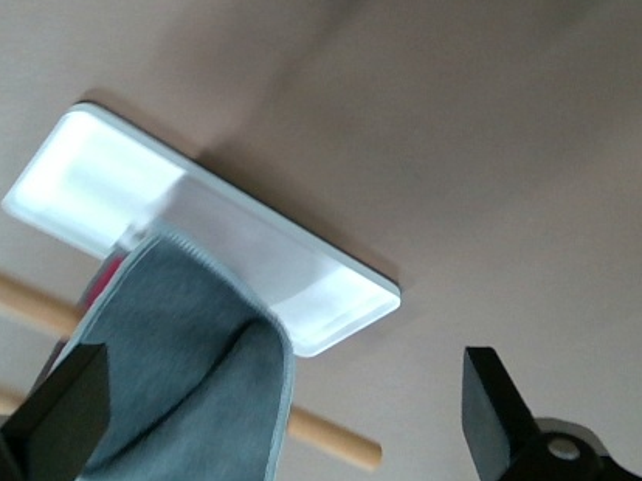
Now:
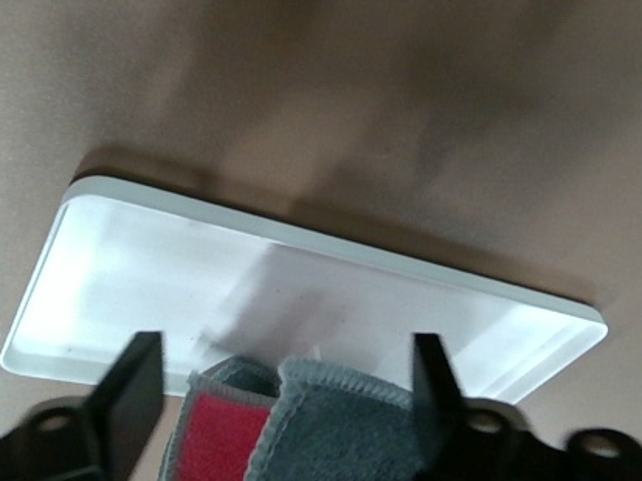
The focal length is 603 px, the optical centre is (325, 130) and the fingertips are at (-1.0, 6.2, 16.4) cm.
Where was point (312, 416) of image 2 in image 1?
[161, 256]
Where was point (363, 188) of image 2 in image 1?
[245, 154]
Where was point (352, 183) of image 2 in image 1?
[239, 151]
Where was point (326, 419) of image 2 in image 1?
[169, 260]
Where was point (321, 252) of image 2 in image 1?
[215, 188]
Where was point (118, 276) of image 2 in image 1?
[88, 171]
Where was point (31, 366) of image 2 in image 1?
[21, 214]
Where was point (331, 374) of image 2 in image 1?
[177, 236]
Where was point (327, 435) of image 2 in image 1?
[169, 271]
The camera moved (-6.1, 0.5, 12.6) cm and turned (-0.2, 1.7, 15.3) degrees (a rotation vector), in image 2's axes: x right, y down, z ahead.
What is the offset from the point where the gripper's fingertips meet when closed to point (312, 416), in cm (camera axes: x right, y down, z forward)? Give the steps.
Match in image 1: (161, 256)
Lens distortion: small
With the camera's turn undone = (161, 256) rotated by (0.2, -1.7, -15.3) degrees = (181, 296)
Parallax in x = 181 - 312 = -131 px
Pixels from centre = 181 - 325 = -144 px
Depth = (focal length * move right - pixels from centre * move ahead) / parallax = (603 * (-6.1) - (-144) * 12.6) / (-131) = (-3678.3 - (-1814.4)) / (-131) = -1863.9 / (-131) = 14.2 cm
Right of the camera = (x - centre x) * depth / focal length = (312 - 325) * 14.2 / 603 = -0.3 cm
Down from the camera = (y - centre y) * depth / focal length = (416 - 130) * 14.2 / 603 = 6.7 cm
From the fingertips = (right, down, depth) - fingertips = (-0.3, 6.7, 14.2) - (-1.0, 6.2, 16.4) = (0.7, 0.5, -2.2) cm
Would the fingertips close on that exact spot? yes
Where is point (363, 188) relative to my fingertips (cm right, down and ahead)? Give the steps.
Match in image 1: (245, 154)
Lens distortion: small
With the camera's turn undone = (245, 154) rotated by (0.2, -1.7, -15.3) degrees = (236, 175)
Parallax in x = 236 - 363 = -127 px
Pixels from centre = 236 - 325 = -89 px
Depth = (focal length * move right - pixels from centre * move ahead) / parallax = (603 * (-6.1) - (-89) * 12.6) / (-127) = (-3678.3 - (-1121.4)) / (-127) = -2556.9 / (-127) = 20.1 cm
Right of the camera = (x - centre x) * depth / focal length = (363 - 325) * 20.1 / 603 = 1.3 cm
Down from the camera = (y - centre y) * depth / focal length = (188 - 130) * 20.1 / 603 = 1.9 cm
From the fingertips = (right, down, depth) - fingertips = (1.3, 1.9, 20.1) - (-1.0, 6.2, 16.4) = (2.3, -4.3, 3.7) cm
Would the fingertips close on that exact spot? no
